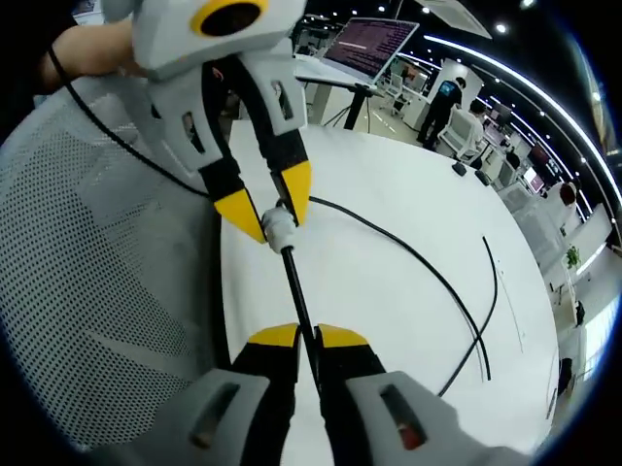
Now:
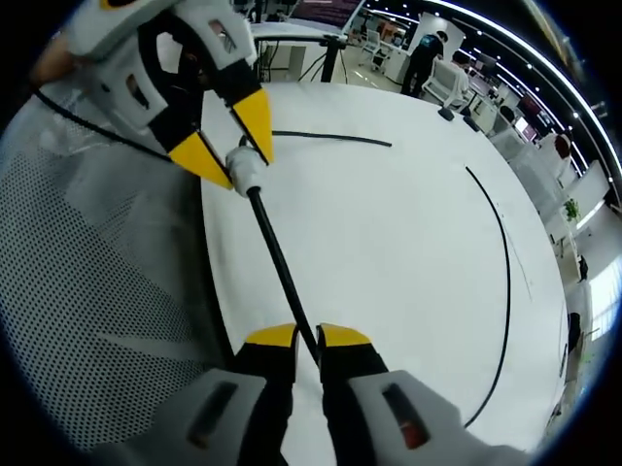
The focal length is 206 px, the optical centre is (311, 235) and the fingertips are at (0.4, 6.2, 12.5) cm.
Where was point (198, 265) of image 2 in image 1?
[207, 289]
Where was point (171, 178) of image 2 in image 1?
[185, 194]
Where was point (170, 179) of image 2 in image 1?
[184, 194]
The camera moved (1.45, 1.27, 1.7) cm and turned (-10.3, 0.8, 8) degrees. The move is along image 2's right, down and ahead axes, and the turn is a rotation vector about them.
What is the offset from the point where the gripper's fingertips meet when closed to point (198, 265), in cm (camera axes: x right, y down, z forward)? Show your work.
Same point in image 1: (207, 289)
Lens distortion: too large to triangulate
Depth by eye ≈ 19.4 cm
Right of the camera ≈ -12.0 cm
Down from the camera ≈ 3.2 cm
Offset = (right, down, depth) − fingertips = (-12.0, 3.2, 19.4) − (0.4, 6.2, 12.5) = (-12.4, -3.0, 6.9) cm
Would closing now pinch that exact spot? no
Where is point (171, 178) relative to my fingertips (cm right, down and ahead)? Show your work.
Same point in image 1: (185, 194)
Lens distortion: too large to triangulate
Depth by eye ≈ 21.4 cm
Right of the camera ≈ -18.1 cm
Down from the camera ≈ -7.4 cm
Offset = (right, down, depth) − fingertips = (-18.1, -7.4, 21.4) − (0.4, 6.2, 12.5) = (-18.5, -13.6, 8.9) cm
Would closing now pinch that exact spot? no
